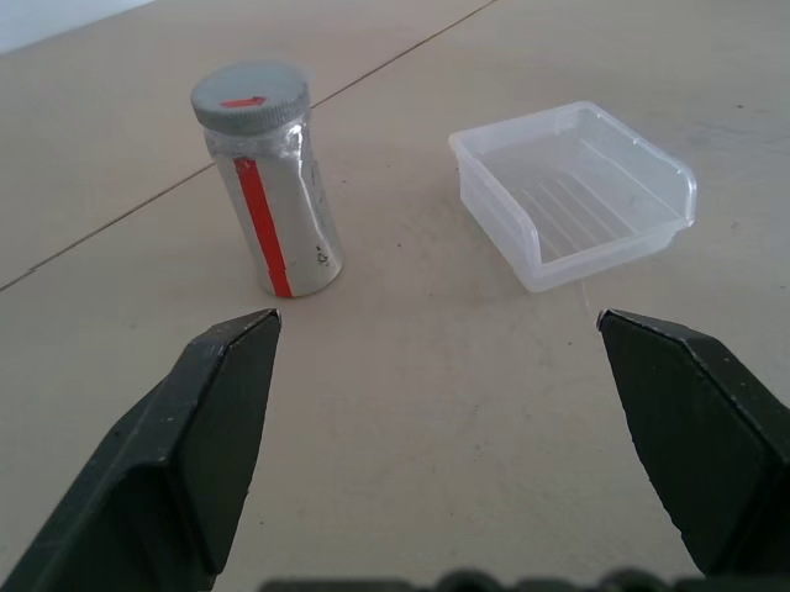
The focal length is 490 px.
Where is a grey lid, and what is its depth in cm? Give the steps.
Location: (248, 98)
Edges: (195, 111), (306, 84)
Span in pixels = sqrt((306 - 195)**2 + (111 - 84)**2) = 114 px
Real span ~ 4.5 cm
Distance from the camera = focal length * real span / span in pixels = 490 * 4.5 / 114 = 19.3 cm
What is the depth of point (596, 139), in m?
0.282
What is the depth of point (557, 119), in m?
0.280
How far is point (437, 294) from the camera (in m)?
0.243
